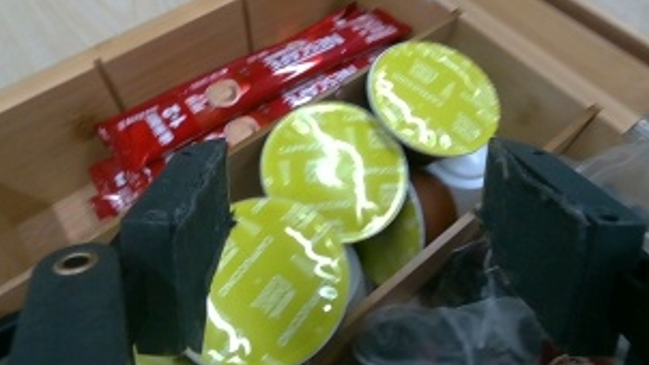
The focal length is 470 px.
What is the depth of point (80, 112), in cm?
19.8
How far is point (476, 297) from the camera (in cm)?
17.3
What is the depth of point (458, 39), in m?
0.21
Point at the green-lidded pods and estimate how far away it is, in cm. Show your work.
Position in the image: (334, 168)
Opposite edges: (274, 126), (402, 205)
Apparent size = sqrt((402 - 274)^2 + (205 - 126)^2) = 150 px
Actual size: about 5.4 cm
Distance from the camera = focal length * actual size / apparent size = 470 * 5.4 / 150 = 16.9 cm
